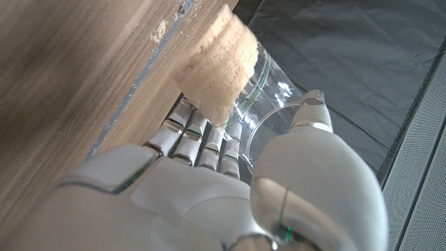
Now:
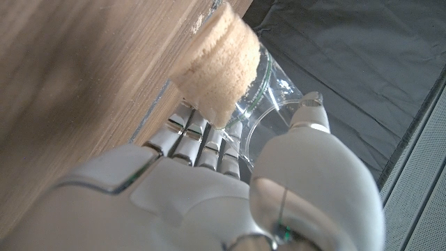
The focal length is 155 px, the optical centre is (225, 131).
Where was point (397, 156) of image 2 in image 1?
[386, 167]
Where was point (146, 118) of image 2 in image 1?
[97, 147]
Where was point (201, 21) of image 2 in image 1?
[164, 28]
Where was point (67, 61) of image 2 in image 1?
out of view
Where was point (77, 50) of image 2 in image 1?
out of view
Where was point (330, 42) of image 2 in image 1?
[316, 52]
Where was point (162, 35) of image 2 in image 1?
[98, 46]
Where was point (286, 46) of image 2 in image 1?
[271, 55]
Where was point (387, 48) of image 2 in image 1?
[371, 58]
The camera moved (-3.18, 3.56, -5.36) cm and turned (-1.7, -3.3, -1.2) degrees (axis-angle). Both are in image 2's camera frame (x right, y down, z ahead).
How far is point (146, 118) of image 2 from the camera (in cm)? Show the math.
Match in image 1: (97, 147)
Lens distortion: small
Without the rotation = (97, 147) rotated by (1.7, 3.3, 1.2) degrees = (111, 139)
Shift in x = 111 - 146 = -35 px
Pixels from centre = 111 - 225 = -114 px
Depth = (focal length * move right - pixels from centre * move ahead) / shift = (155 * (-3.18) - (-114) * (-5.36)) / (-35) = (-492.9 - 611.04) / (-35) = -1103.94 / (-35) = 31.5 cm
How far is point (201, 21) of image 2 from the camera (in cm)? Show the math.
Match in image 1: (164, 28)
Lens distortion: small, but non-square pixels can throw off triangulation
Estimated depth ~ 30.3 cm
